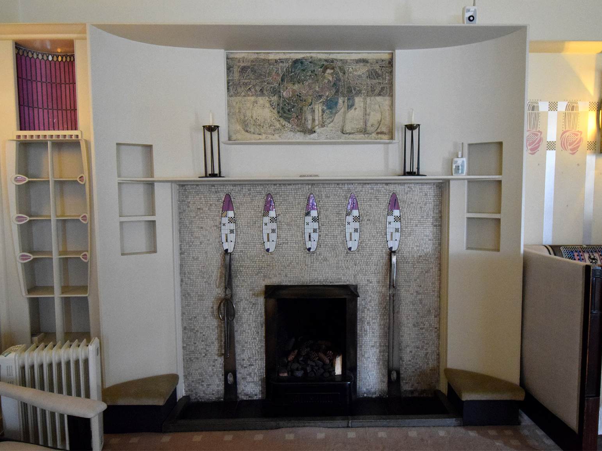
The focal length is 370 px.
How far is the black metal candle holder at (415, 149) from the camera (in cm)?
242.4
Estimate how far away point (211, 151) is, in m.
2.398
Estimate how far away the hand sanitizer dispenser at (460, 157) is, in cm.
239.8
